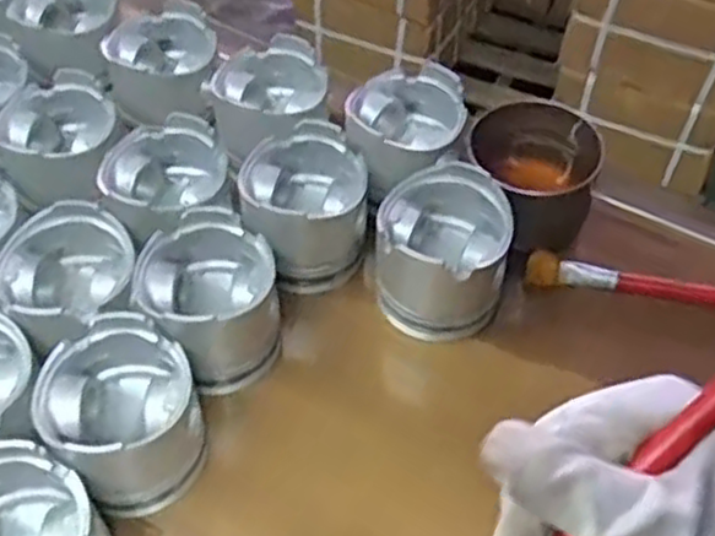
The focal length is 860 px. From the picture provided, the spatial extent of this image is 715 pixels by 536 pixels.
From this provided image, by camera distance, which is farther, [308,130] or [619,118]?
[619,118]

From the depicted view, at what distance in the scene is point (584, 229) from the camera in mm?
710

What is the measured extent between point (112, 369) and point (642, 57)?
1.30m

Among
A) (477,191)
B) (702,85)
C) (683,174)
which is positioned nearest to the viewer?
(477,191)

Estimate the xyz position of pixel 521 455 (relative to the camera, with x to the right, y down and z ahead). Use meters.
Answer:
(0.048, 0.054, 0.250)

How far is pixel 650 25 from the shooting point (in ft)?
4.98

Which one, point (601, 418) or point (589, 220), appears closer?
point (601, 418)

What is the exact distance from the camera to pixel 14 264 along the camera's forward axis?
1.835 ft

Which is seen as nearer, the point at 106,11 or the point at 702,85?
the point at 106,11

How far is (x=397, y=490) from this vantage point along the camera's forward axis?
0.57m

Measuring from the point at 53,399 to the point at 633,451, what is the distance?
1.186 ft

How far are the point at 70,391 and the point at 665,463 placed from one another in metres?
0.37

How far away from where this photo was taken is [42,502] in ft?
1.67

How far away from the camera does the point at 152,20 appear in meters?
0.72

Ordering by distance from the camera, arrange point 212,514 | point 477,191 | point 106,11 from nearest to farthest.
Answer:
point 212,514, point 477,191, point 106,11

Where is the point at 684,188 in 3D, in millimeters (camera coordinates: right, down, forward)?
(685, -167, 1797)

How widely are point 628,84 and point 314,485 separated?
128.5 cm

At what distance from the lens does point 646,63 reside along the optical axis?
1.58m

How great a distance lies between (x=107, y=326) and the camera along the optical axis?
1.713 feet

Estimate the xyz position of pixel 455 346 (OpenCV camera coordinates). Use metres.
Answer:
(0.071, 0.057, 0.621)

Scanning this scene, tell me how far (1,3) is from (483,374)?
1.735 feet

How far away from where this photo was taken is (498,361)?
612 millimetres

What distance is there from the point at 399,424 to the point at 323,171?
200mm
